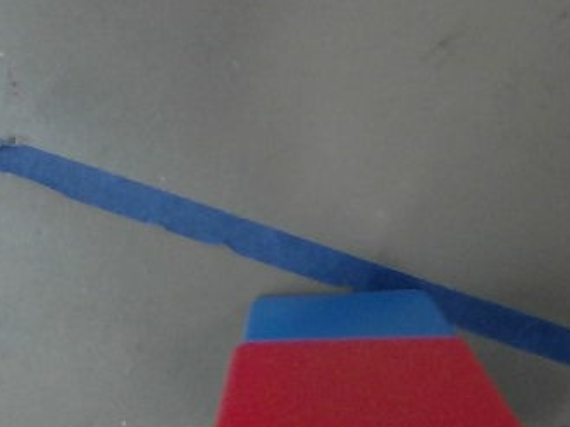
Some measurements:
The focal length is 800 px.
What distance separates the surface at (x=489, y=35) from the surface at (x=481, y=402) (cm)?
10

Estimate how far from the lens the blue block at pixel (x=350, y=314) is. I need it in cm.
20

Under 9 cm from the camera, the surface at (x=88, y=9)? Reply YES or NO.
NO.

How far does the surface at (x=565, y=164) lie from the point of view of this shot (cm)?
21

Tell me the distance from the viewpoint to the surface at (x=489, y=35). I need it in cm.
20

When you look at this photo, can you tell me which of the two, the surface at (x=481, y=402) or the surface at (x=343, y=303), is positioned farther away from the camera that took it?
surface at (x=343, y=303)

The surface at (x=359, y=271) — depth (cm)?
22

